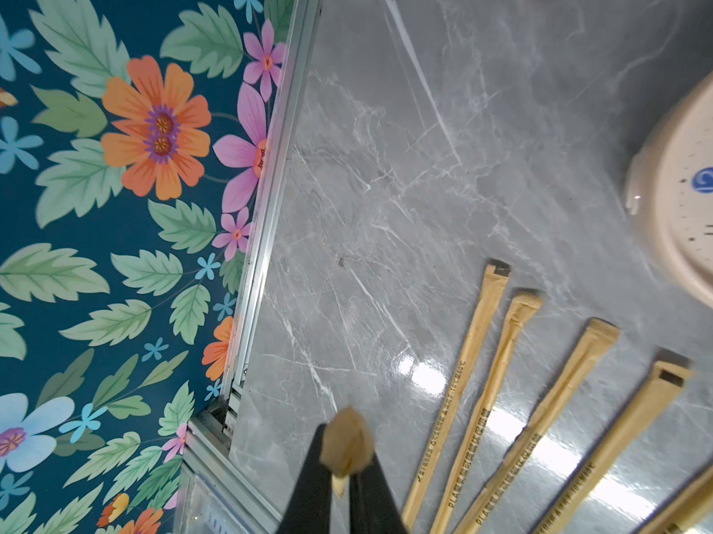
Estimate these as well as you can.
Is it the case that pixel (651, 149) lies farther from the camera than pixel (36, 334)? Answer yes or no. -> no
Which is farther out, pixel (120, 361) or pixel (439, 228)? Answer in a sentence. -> It would be pixel (120, 361).
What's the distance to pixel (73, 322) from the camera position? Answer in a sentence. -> It's 24.7 centimetres away.
